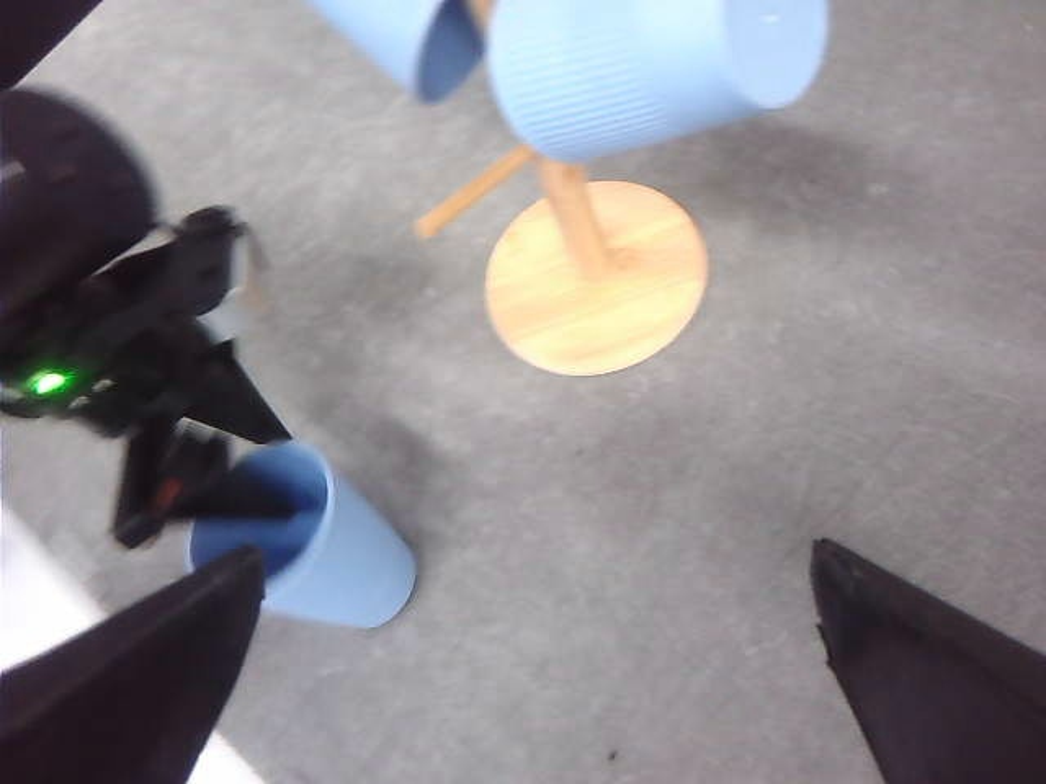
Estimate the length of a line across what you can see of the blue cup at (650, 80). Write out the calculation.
Actual size ~ 12.1 cm
Edges: (492, 80), (811, 80)
Size in pixels = 811 - 492 = 319 px
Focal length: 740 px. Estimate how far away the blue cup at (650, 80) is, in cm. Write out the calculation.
Distance from the camera = focal length * actual size / size in pixels = 740 * 12.1 / 319 = 28.1 cm
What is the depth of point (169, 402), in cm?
31.7
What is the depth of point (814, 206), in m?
0.487
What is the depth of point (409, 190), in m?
0.583
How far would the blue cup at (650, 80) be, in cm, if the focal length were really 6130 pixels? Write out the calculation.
Distance from the camera = focal length * actual size / size in pixels = 6130 * 12.1 / 319 = 232.5 cm
